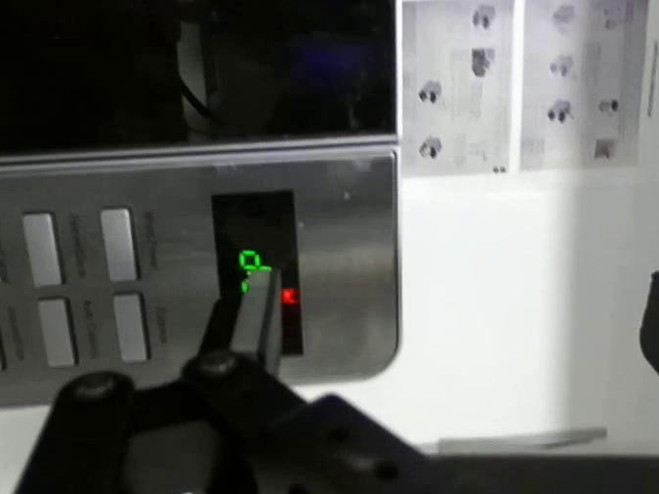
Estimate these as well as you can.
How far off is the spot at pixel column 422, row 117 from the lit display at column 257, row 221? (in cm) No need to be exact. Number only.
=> 50
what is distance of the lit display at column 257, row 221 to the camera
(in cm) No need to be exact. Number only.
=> 21
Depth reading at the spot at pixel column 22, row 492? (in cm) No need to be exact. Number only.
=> 9
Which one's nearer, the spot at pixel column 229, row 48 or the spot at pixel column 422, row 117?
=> spot at pixel column 229, row 48
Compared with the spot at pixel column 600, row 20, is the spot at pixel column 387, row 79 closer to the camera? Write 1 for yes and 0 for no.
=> 1
